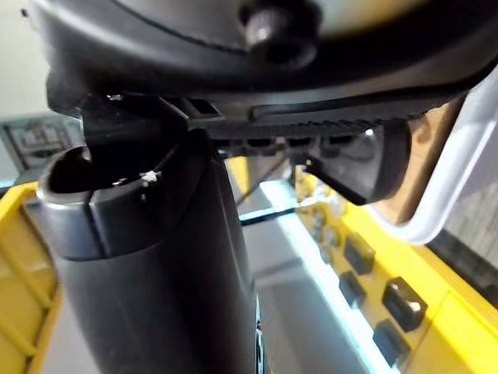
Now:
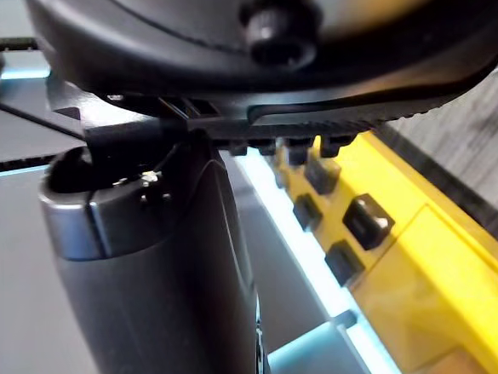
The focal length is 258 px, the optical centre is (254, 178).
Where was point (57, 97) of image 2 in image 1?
on the gripper
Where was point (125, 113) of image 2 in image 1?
moved
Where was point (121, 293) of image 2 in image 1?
on the gripper
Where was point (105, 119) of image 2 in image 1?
moved
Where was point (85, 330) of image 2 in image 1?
on the gripper
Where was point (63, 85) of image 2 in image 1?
on the gripper
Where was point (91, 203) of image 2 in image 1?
on the gripper
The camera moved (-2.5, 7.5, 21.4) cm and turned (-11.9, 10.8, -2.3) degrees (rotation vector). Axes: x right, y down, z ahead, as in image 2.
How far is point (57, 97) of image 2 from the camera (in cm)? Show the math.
Same point in image 1: it moves with the camera, so can't triangulate
Depth by eye ≈ 6.6 cm
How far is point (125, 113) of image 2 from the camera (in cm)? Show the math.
Same point in image 1: it moved, so can't triangulate
Depth by eye ≈ 6.2 cm
